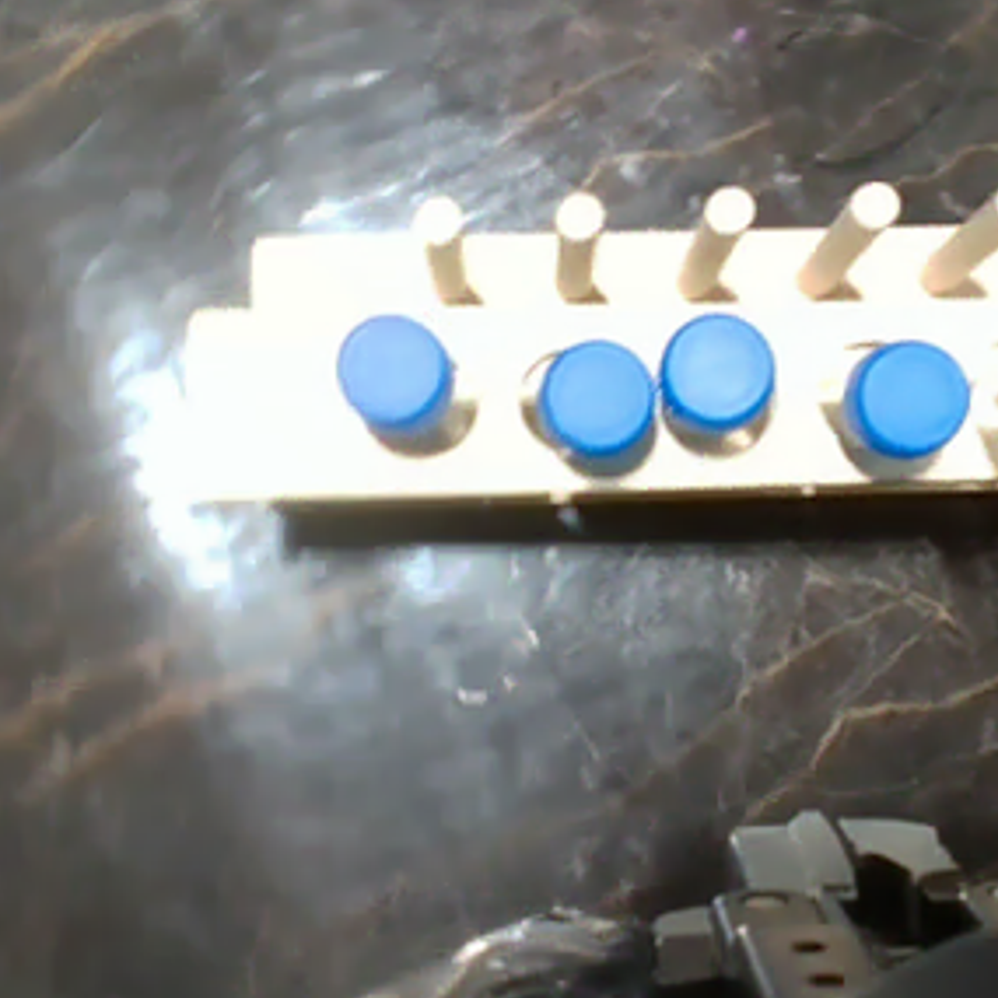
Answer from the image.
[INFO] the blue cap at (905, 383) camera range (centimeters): 27.6
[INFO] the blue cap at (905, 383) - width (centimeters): 2.1
